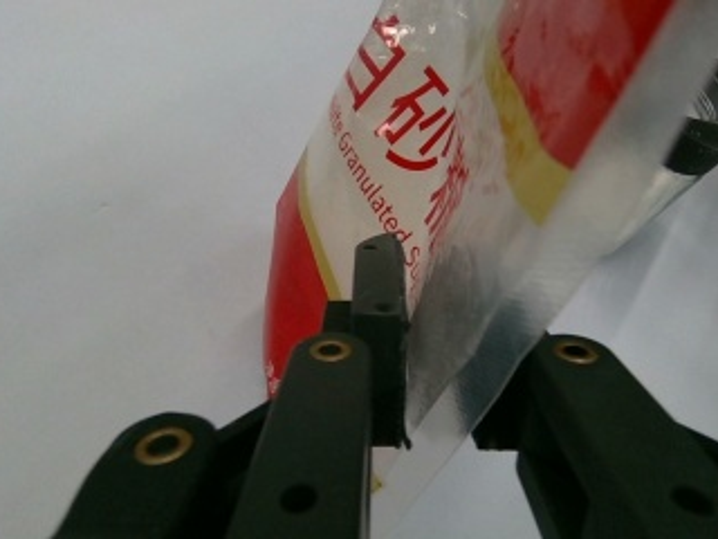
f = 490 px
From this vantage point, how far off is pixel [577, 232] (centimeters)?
5.5 centimeters
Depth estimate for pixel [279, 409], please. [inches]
2.5 inches
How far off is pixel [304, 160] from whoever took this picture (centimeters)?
13.8 centimeters
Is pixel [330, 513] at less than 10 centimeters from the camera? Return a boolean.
true
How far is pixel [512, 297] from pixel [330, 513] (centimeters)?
3.4 centimeters
